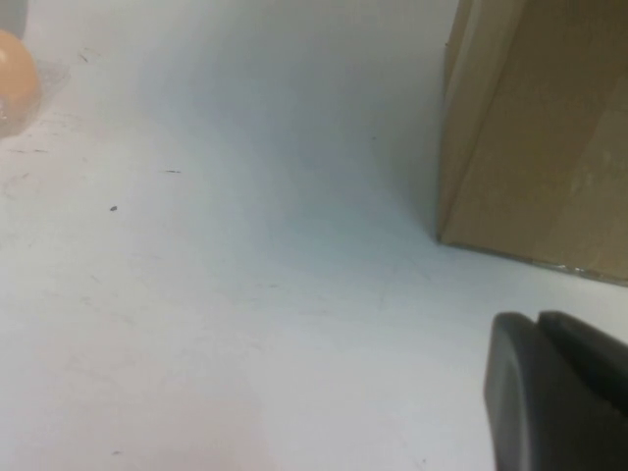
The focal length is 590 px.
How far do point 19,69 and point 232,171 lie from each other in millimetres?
137

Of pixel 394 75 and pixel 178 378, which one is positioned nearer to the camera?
pixel 178 378

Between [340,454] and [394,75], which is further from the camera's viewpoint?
[394,75]

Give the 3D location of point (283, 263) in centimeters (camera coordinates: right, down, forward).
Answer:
(-1.2, 1.1, 30.7)

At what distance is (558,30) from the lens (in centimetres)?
24.4

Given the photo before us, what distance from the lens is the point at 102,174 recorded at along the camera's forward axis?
0.346m

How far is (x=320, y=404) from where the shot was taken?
9.74 inches

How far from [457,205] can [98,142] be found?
0.220 meters

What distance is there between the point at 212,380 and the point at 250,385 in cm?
1.6

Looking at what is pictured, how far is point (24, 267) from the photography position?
0.286 metres

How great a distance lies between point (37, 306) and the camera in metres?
0.269

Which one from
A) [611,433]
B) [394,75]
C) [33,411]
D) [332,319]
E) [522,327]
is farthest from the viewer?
[394,75]

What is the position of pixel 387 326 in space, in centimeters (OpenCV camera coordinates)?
(3.9, 4.0, 28.3)

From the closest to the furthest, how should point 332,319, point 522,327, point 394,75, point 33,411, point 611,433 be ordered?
point 611,433 < point 522,327 < point 33,411 < point 332,319 < point 394,75

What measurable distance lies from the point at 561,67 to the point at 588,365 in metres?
0.197

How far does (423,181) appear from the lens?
377 millimetres

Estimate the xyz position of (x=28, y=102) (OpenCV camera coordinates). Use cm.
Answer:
(-16.9, -8.5, 36.5)

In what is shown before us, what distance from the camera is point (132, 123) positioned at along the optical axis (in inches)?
15.36

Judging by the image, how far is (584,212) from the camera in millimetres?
298

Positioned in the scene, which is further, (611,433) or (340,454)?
(340,454)

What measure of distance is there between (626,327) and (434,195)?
0.127 meters

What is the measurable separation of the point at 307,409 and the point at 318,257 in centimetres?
9.2

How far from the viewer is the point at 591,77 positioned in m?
0.253
